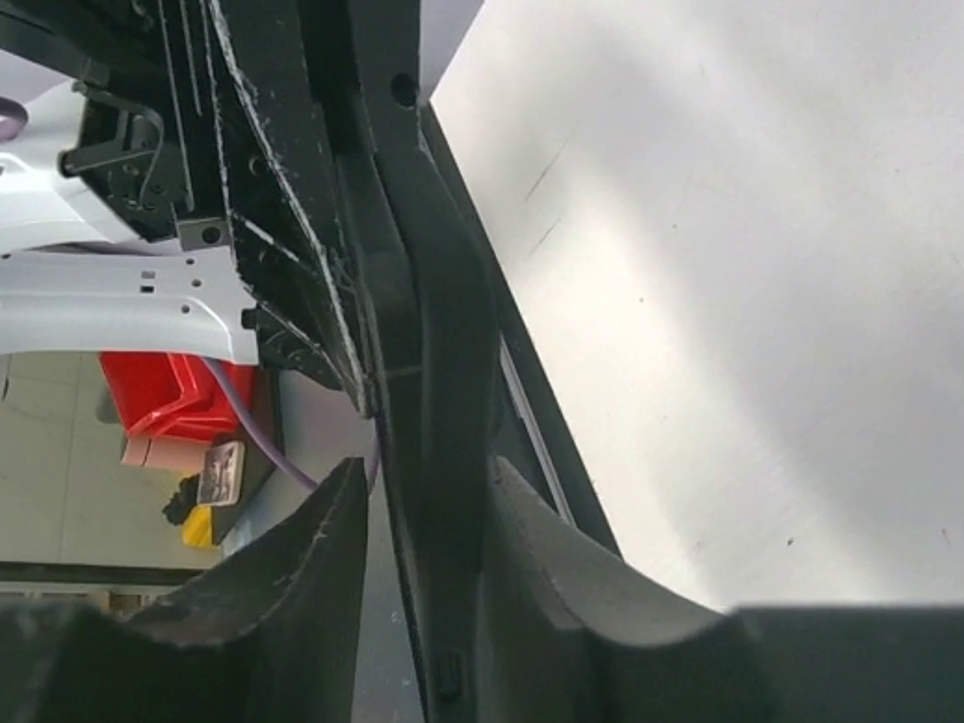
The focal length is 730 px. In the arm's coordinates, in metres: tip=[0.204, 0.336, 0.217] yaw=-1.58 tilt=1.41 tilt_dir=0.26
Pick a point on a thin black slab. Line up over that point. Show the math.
Thin black slab: at (444, 489)
Spot straight below the gripper: (923, 549)
Offset right in the image ~ 0.021 m (measured in the arm's xy plane; from this camera angle, the point appears left of the landing spot)
Offset up in the image ~ -0.010 m (measured in the arm's xy plane; from this camera angle, the point appears above the landing spot)
Image right, in the arm's axes = (cos(yaw), sin(yaw)) = (cos(-1.58), sin(-1.58)) = (-0.009, -1.000)
Image up, in the arm's axes = (-sin(yaw), cos(yaw)) = (1.000, -0.009)
Move = offset right * image right + offset up * image up = 0.021 * (-0.009, -1.000) + (-0.010) * (1.000, -0.009) = (-0.010, -0.021) m
Target = tip + move = (0.204, 0.336) + (-0.010, -0.021) = (0.194, 0.315) m
Length of the move = sqrt((-0.010)**2 + (-0.021)**2) = 0.023 m
Lined up before the move (within 0.02 m)? 0.023 >= 0.02, so no
